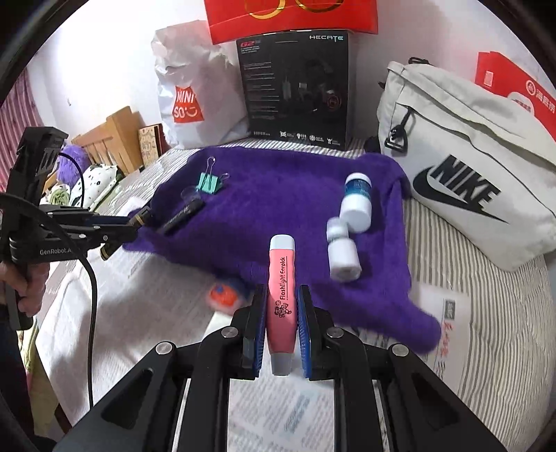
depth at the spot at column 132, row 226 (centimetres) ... 18.6
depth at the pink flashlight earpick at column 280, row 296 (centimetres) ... 11.3
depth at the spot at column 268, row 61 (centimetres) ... 29.1
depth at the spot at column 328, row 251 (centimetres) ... 20.4
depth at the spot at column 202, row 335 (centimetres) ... 17.7
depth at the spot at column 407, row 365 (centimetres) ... 5.6
